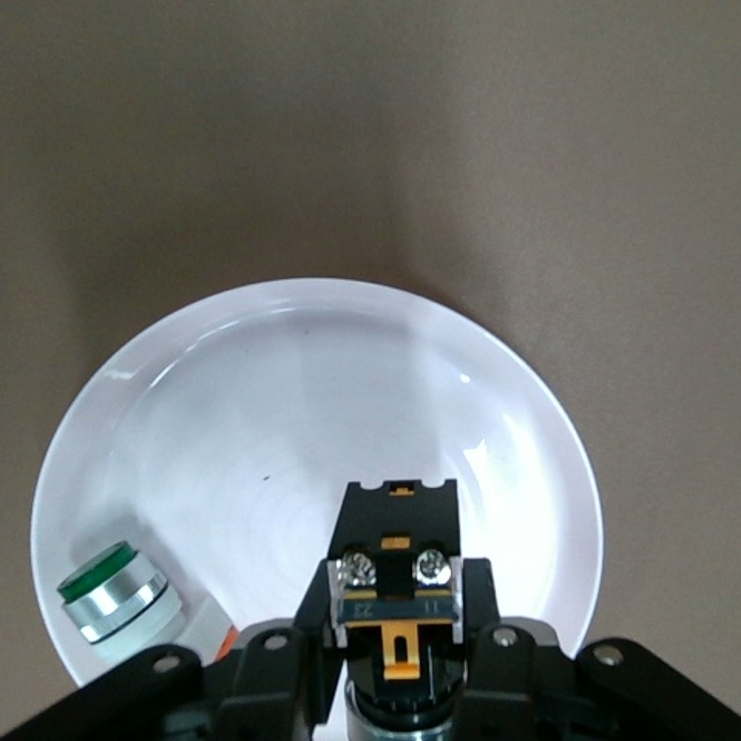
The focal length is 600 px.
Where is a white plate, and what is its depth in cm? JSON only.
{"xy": [212, 446], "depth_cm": 20.1}
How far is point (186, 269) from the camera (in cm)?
19.3
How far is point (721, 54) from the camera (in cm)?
19.3
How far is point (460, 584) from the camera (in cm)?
12.9
